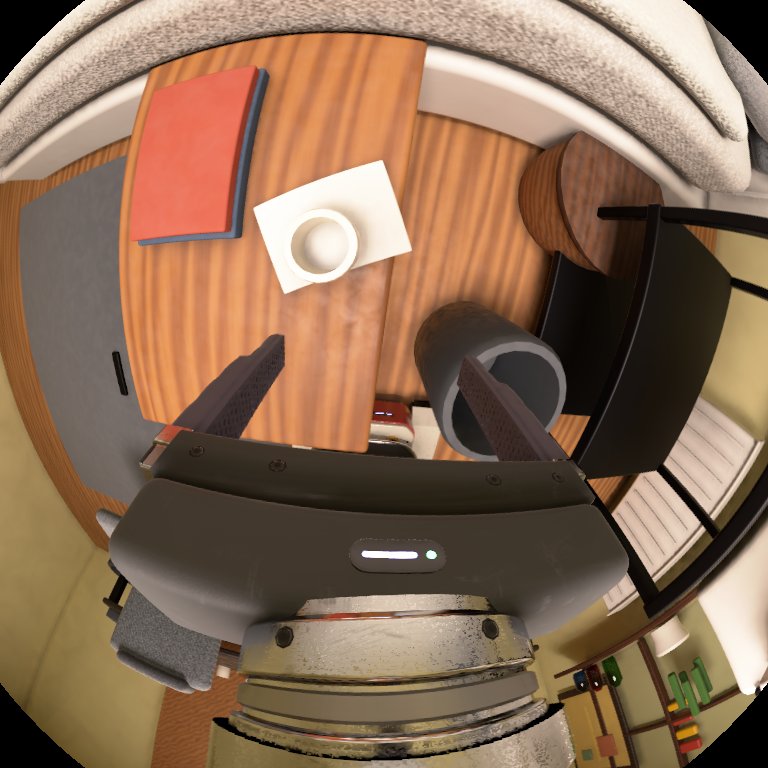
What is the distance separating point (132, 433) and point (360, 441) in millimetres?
1343

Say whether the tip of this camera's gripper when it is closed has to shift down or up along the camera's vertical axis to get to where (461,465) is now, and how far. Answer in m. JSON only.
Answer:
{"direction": "down", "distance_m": 0.041}

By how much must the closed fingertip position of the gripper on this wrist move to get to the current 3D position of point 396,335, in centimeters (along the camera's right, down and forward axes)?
(4.9, -14.6, 77.0)

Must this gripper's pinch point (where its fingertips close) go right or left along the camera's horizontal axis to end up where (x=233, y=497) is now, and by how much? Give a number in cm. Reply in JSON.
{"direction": "left", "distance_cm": 2.7}

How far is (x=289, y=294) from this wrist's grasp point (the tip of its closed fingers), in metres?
0.325

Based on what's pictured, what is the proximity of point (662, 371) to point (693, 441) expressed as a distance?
1002mm

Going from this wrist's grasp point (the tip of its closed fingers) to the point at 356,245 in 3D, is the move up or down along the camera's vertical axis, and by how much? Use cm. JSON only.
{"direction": "up", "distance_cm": 15.5}

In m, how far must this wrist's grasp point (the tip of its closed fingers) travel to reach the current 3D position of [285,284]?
0.316

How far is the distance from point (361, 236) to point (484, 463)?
1.391 feet

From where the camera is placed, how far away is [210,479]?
0.060m

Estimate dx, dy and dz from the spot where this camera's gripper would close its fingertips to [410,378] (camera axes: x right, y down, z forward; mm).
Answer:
(102, -2, 843)

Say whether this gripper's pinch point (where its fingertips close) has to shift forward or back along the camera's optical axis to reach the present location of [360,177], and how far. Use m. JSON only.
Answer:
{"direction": "forward", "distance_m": 0.165}

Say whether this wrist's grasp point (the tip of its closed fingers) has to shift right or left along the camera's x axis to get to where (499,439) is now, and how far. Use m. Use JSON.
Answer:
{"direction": "right", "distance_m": 0.067}

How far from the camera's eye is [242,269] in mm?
436

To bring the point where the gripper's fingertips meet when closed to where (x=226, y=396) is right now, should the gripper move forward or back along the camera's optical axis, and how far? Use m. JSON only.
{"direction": "back", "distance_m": 0.093}

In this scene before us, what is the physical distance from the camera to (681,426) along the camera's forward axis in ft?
1.928

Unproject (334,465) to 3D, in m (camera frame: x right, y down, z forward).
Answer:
(-0.013, 0.021, 0.074)

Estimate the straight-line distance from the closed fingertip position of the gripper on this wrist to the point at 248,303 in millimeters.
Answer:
365

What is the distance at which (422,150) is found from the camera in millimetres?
706

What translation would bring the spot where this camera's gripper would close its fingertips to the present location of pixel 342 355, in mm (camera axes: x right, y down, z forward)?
(-66, -33, 307)
